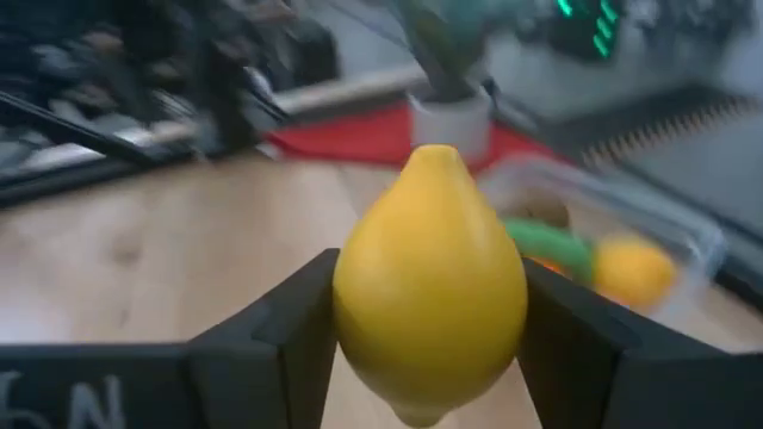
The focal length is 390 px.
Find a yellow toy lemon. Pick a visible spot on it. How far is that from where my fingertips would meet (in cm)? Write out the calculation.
Where the fingertips would meet: pixel (418, 277), depth ≈ 10.9 cm
Yellow toy lemon: pixel (430, 286), depth ≈ 7.4 cm
Forward = object depth − fingertip depth = 7.4 − 10.9 = -3.5 cm
Right of the fingertips ≈ -0.1 cm
Down from the fingertips ≈ -0.4 cm
Straight-line distance = √(forward² + right² + down²) = √((-3.5)² + (-0.1)² + (-0.4)²) = 3.5 cm
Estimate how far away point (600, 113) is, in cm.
233.9
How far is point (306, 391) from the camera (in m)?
0.076
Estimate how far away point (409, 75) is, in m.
0.737
